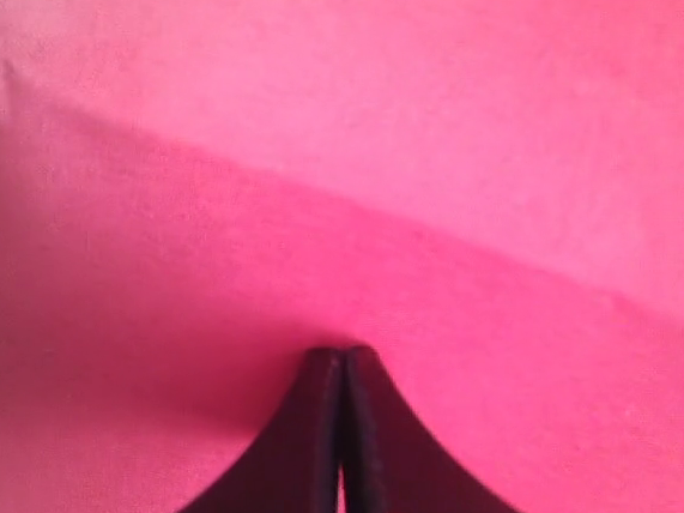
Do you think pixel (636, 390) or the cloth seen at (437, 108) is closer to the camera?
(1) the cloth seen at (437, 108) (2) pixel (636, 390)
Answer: 1
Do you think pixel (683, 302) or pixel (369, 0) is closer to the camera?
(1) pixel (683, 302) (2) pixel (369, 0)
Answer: 2
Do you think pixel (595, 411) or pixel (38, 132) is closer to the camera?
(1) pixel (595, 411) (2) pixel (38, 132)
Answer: 2
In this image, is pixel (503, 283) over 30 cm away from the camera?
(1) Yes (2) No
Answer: 2
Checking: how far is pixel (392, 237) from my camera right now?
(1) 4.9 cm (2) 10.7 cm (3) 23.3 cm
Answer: 2
